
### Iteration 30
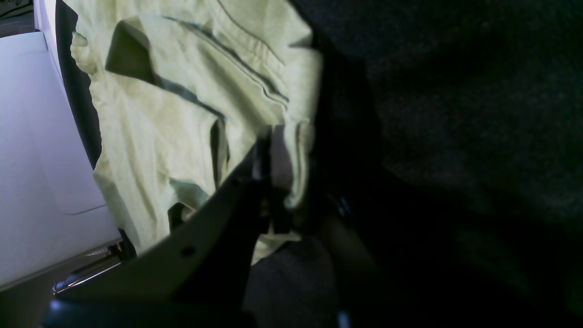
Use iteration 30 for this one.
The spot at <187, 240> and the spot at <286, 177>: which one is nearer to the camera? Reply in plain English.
Going with the spot at <187, 240>.

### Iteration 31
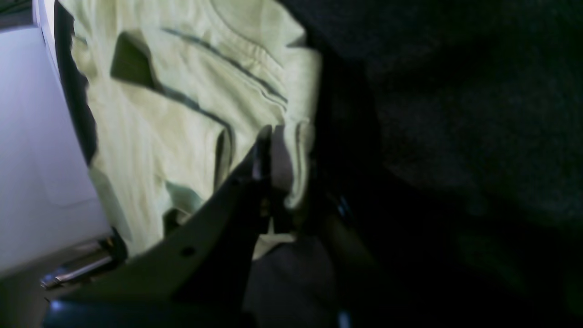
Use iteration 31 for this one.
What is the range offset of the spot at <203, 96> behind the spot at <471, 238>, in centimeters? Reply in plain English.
That's about 7.4 centimetres.

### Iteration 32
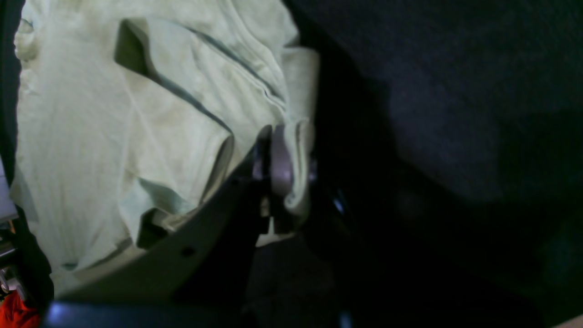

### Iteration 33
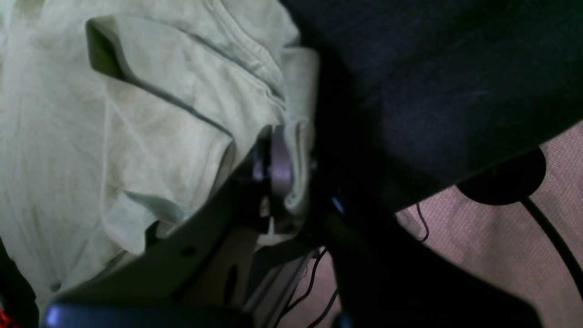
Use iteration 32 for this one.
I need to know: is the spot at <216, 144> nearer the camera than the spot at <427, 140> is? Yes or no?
No

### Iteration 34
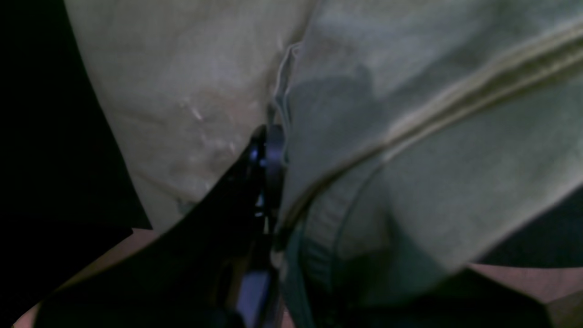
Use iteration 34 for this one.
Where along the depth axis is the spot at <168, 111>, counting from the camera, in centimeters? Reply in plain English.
That's 18.1 centimetres.
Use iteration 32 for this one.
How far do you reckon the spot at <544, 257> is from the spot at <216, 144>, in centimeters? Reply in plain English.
Estimated: 16.0 centimetres.
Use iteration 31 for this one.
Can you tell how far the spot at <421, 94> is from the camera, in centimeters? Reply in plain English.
Roughly 7.3 centimetres.
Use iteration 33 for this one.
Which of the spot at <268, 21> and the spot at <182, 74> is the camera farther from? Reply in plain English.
That's the spot at <182, 74>.
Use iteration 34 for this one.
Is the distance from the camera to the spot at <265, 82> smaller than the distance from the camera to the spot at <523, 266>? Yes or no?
Yes
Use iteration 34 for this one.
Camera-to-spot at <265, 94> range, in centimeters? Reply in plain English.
It's 16.8 centimetres away.
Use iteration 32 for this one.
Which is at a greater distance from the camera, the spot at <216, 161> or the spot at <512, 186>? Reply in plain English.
The spot at <216, 161> is the farther one.
